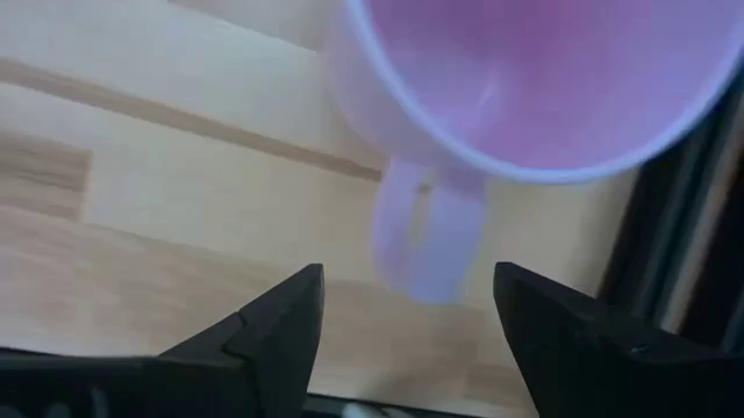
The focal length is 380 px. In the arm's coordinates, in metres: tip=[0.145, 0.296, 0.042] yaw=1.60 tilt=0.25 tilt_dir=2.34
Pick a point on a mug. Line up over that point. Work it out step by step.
Mug: pixel (530, 91)
Where the gripper would land: (373, 230)
Gap right in the picture ≈ 0.059 m
Gap up in the picture ≈ 0.057 m
Picture right, in the arm's axes = (cos(yaw), sin(yaw)) = (cos(1.60), sin(1.60)) = (-0.029, 1.000)
Picture up, in the arm's axes = (-sin(yaw), cos(yaw)) = (-1.000, -0.029)
Move = gap right × picture right + gap up × picture up = 0.059 × (-0.029, 1.000) + 0.057 × (-1.000, -0.029) = (-0.059, 0.057) m
Target = tip + move = (0.145, 0.296) + (-0.059, 0.057) = (0.086, 0.353) m
Length of the move = √((-0.059)² + 0.057²) = 0.082 m
Lined up before moving (within 0.02 m)? 0.082 ≥ 0.02, so no
